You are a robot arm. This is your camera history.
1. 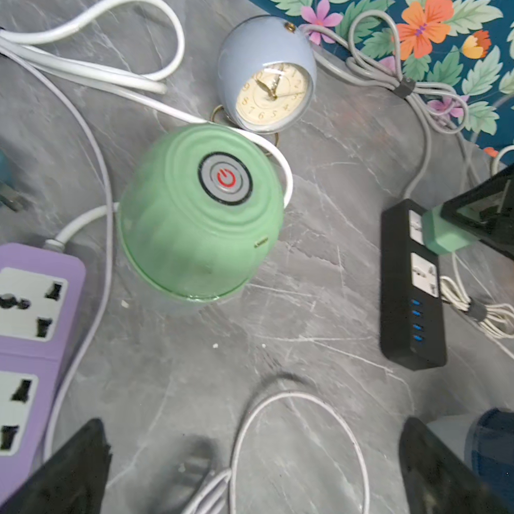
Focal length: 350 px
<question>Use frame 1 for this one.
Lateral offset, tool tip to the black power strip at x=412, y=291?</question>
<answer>13.9 centimetres to the right</answer>
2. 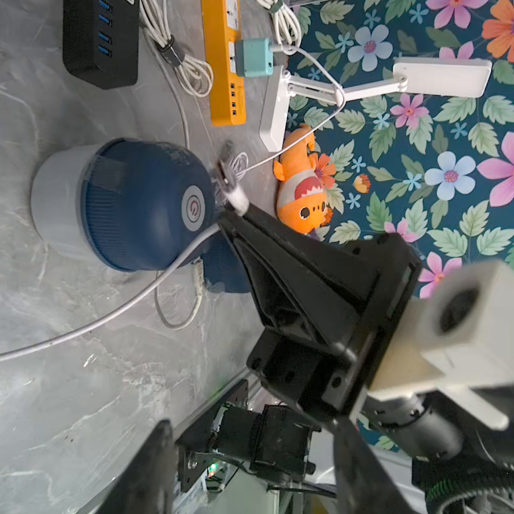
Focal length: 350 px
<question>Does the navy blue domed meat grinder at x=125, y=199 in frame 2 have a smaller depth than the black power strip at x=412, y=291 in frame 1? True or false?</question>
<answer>true</answer>
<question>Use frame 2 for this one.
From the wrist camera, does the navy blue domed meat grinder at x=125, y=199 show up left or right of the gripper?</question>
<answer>left</answer>
